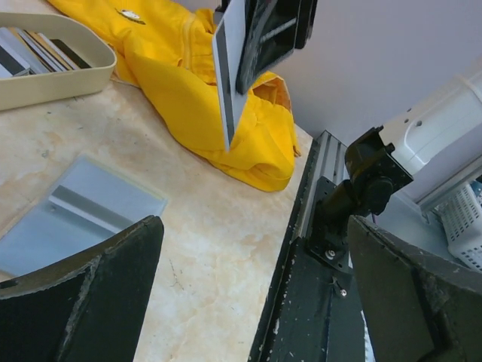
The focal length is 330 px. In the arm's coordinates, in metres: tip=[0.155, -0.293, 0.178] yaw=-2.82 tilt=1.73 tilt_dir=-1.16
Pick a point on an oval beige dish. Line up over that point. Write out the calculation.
Oval beige dish: at (41, 87)
Where the gripper would land: (140, 358)
Error right in the picture ≈ -0.173 m
Error up in the picture ≈ 0.208 m
Picture right, in the arm's axes = (cos(yaw), sin(yaw)) = (cos(-2.82), sin(-2.82)) = (-0.949, -0.316)
Picture up, in the arm's axes = (-sin(yaw), cos(yaw)) = (0.316, -0.949)
Move = error right * picture right + error up * picture up = -0.173 * (-0.949, -0.316) + 0.208 * (0.316, -0.949) = (0.230, -0.143) m
New position = tip + move = (0.155, -0.293) + (0.230, -0.143) = (0.385, -0.436) m
Distance to move = sqrt(0.230^2 + (-0.143)^2) = 0.271 m
Lined up before moving (within 0.02 m)? 0.271 >= 0.02, so no
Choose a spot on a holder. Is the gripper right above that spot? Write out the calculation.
Holder: at (79, 215)
Where the gripper would land: (140, 358)
Error right in the picture ≈ -0.084 m
Error up in the picture ≈ 0.095 m
Picture right, in the arm's axes = (cos(yaw), sin(yaw)) = (cos(-2.82), sin(-2.82)) = (-0.949, -0.316)
Picture up, in the arm's axes = (-sin(yaw), cos(yaw)) = (0.316, -0.949)
Move = error right * picture right + error up * picture up = -0.084 * (-0.949, -0.316) + 0.095 * (0.316, -0.949) = (0.110, -0.064) m
New position = tip + move = (0.155, -0.293) + (0.110, -0.064) = (0.265, -0.357) m
Distance to move = sqrt(0.110^2 + (-0.064)^2) = 0.127 m
Lined up (within 0.02 m)? 0.127 >= 0.02, so no
